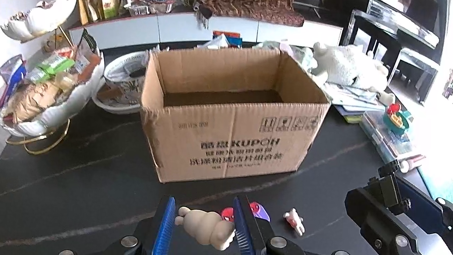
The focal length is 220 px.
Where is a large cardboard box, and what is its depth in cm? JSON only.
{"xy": [227, 112], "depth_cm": 23.1}
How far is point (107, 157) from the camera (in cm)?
37.4
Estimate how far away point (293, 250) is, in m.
0.07
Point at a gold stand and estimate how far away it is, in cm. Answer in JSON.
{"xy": [23, 141], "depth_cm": 30.9}
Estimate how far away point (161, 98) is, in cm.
33.8
